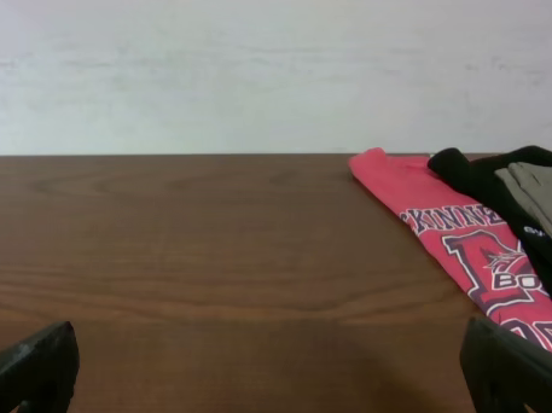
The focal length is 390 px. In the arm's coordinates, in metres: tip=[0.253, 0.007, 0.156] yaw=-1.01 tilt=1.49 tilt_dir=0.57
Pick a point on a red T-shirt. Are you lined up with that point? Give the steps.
Red T-shirt: pixel (464, 233)
Where the gripper would land, going straight down: below the picture
Offset right in the picture: about 0.198 m
Offset up in the picture: about 0.278 m
Picture right, in the arm's axes = (cos(yaw), sin(yaw)) = (cos(-1.01), sin(-1.01)) = (0.532, -0.847)
Picture up, in the arm's axes = (-sin(yaw), cos(yaw)) = (0.847, 0.532)
Move = offset right * picture right + offset up * picture up = 0.198 * (0.532, -0.847) + 0.278 * (0.847, 0.532) = (0.341, -0.020) m
Target = tip + move = (0.253, 0.007) + (0.341, -0.020) = (0.594, -0.013) m
Distance to move = sqrt(0.341^2 + (-0.020)^2) = 0.342 m
Lined up (within 0.02 m)? 0.342 >= 0.02, so no
